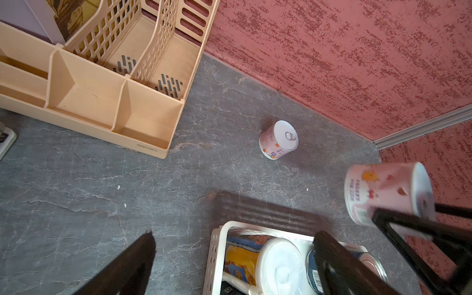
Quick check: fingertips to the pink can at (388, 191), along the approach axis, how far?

about 7.2 centimetres

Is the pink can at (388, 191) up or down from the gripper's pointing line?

down

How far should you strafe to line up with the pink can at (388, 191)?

right 16.0 centimetres

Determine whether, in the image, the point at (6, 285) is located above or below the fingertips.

below

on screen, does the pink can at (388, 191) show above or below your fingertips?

above

